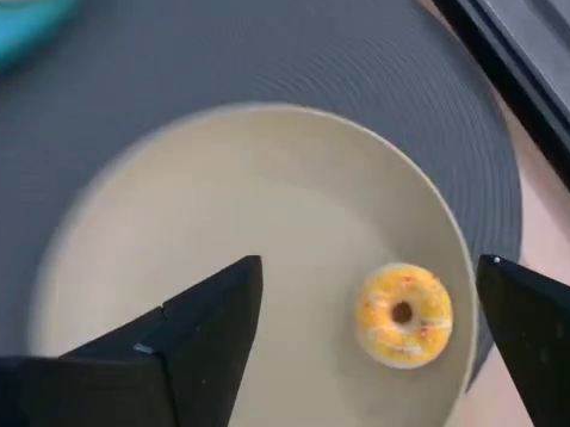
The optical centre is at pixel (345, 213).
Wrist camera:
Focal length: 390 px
Question: Give me the position of the yellow donut, taking the gripper's closed fingertip point as the reference, in centimetres along the camera axes (x right, y down, z forward).
Answer: (2.0, 3.2, 8.3)

